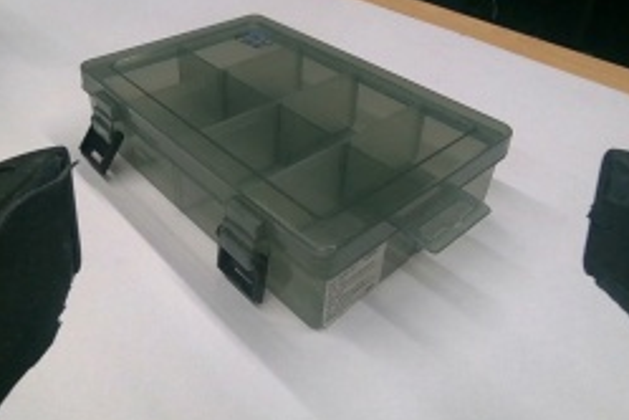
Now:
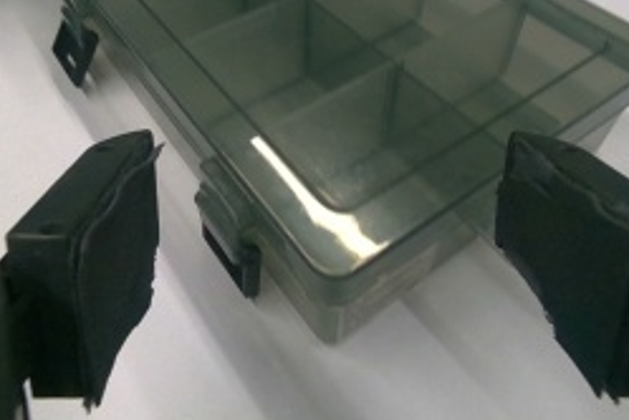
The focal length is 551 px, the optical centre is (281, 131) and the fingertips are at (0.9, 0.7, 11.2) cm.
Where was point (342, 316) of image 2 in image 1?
[328, 295]
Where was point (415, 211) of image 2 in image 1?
[372, 215]
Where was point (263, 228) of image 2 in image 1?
[273, 237]
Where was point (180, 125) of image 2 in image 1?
[206, 182]
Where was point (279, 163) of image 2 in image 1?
[281, 196]
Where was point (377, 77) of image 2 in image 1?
[335, 149]
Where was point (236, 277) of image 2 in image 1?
[248, 287]
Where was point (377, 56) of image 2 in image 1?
[333, 139]
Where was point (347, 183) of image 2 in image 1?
[326, 204]
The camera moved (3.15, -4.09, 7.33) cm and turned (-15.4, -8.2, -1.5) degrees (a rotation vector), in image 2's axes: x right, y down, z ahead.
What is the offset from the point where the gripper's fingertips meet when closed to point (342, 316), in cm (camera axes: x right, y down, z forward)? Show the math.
Same point in image 1: (328, 295)
Lens distortion: small
Corrected for the turn = (328, 295) rotated by (15.4, 8.2, 1.5) degrees = (403, 146)
Disparity in y = 146 - 316 = -170 px
Pixels from centre = 146 - 131 = 15 px
Depth = (focal length * move down - pixels from centre * move ahead) / disparity = (551 * (-4.09) - 15 * 7.33) / (-170) = (-2253.59 - 109.95) / (-170) = -2363.54 / (-170) = 13.9 cm
Right of the camera = (x - centre x) * depth / focal length = (342 - 281) * 13.9 / 551 = 1.5 cm
Down from the camera = (y - centre y) * depth / focal length = (316 - 131) * 13.9 / 551 = 4.7 cm
From the fingertips = (right, down, depth) - fingertips = (1.5, 4.7, 13.9) - (0.9, 0.7, 11.2) = (0.6, 4.0, 2.7) cm
Between the fingers? no
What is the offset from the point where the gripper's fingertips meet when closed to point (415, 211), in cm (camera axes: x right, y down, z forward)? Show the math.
Same point in image 1: (372, 215)
Lens distortion: small
Corrected for the turn = (372, 215) rotated by (15.4, 8.2, 1.5) degrees = (455, 70)
Disparity in y = 70 - 211 = -141 px
Pixels from centre = 70 - 131 = -61 px
Depth = (focal length * move down - pixels from centre * move ahead) / disparity = (551 * (-4.09) - (-61) * 7.33) / (-141) = (-2253.59 - (-447.13)) / (-141) = -1806.46 / (-141) = 12.8 cm
Right of the camera = (x - centre x) * depth / focal length = (415 - 281) * 12.8 / 551 = 3.1 cm
Down from the camera = (y - centre y) * depth / focal length = (211 - 131) * 12.8 / 551 = 1.9 cm
From the fingertips = (right, down, depth) - fingertips = (3.1, 1.9, 12.8) - (0.9, 0.7, 11.2) = (2.2, 1.2, 1.6) cm
Between the fingers? maybe
